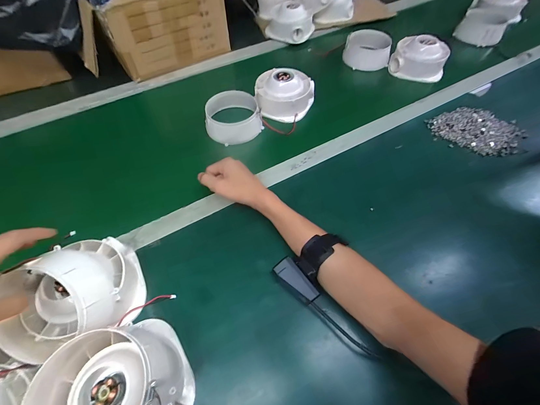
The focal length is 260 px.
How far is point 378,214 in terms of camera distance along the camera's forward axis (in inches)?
33.45

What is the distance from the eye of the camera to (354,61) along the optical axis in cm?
72.1

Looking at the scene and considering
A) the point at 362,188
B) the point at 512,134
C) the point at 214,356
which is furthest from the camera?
the point at 362,188

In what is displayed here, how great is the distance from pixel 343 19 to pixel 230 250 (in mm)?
841

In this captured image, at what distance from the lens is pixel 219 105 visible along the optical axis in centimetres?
57.3

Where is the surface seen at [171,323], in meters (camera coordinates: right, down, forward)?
(-0.137, 0.168, 0.357)

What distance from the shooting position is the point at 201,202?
47.1cm

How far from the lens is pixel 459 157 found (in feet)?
1.73

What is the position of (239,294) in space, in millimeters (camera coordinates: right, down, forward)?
(-44, 135, 375)

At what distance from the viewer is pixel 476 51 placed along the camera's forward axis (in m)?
0.76

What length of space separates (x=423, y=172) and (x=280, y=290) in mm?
507

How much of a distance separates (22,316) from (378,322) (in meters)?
0.44

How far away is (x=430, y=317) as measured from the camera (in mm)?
274

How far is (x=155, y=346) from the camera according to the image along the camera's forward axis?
0.32 metres

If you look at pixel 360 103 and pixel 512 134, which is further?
pixel 360 103

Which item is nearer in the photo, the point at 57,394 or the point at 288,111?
the point at 57,394

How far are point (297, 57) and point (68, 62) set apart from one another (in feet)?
2.06

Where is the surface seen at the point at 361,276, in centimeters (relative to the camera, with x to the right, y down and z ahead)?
(11.9, 9.6, 33.2)

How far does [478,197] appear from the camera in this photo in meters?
0.54

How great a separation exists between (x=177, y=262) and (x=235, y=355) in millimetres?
159

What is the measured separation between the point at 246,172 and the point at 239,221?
0.09 metres

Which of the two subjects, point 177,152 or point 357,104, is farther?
point 357,104

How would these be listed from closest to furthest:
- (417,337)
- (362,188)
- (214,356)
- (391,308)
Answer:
(417,337), (391,308), (214,356), (362,188)
